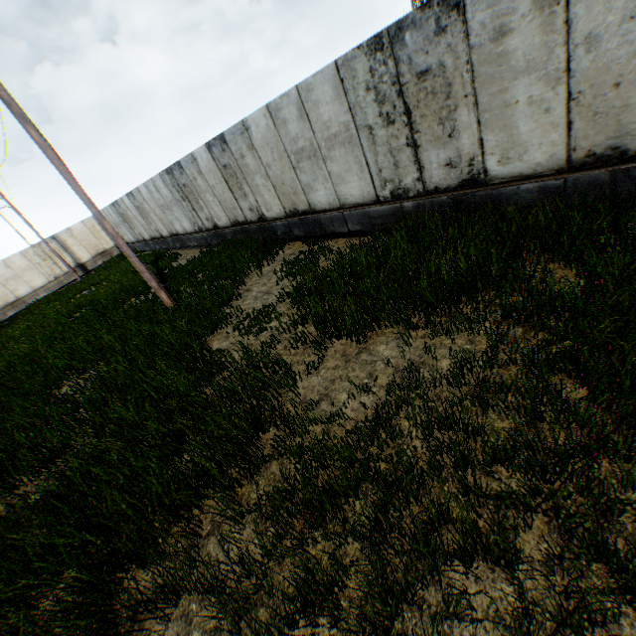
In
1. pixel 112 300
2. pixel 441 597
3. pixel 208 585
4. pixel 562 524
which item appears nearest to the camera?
pixel 562 524

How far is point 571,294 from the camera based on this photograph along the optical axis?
12.7ft

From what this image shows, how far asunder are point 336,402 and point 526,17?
583cm

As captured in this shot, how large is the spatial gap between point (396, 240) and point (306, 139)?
3.59 m

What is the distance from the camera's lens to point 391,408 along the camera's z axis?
12.5 feet

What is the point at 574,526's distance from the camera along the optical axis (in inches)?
88.5

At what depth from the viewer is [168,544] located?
139 inches

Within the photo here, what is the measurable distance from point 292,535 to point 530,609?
200 centimetres

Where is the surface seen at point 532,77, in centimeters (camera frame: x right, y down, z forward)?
(313, -352, 464)

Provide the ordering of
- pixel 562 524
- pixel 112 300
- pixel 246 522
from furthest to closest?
pixel 112 300 > pixel 246 522 > pixel 562 524

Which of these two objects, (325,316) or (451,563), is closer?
(451,563)

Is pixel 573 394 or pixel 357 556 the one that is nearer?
pixel 357 556

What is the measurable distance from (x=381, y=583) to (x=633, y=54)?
21.2 ft

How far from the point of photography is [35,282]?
1001 inches

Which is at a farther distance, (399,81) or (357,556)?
(399,81)

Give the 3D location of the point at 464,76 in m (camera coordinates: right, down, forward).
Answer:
(2.36, -3.90, 5.13)

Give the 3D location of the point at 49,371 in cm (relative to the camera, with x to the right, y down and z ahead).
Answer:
(-855, 169, 1012)

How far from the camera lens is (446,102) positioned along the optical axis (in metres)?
5.52

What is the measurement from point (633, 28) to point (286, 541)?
23.2 ft

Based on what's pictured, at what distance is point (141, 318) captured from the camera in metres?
9.72

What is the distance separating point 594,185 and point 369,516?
19.1 feet

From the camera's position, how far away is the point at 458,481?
9.12ft

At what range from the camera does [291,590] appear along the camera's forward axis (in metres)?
2.82
